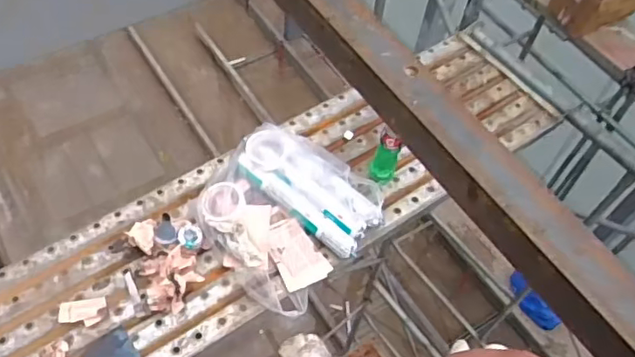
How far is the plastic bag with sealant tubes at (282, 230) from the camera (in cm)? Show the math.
Edges: (349, 166), (247, 294)
Actual span ≈ 35.7 cm
Span in the image = sqrt((349 - 247)^2 + (294 - 166)^2) = 164 px
Focal length ≈ 580 px
Depth = focal length * actual span / span in the image = 580 * 35.7 / 164 = 126.3 cm
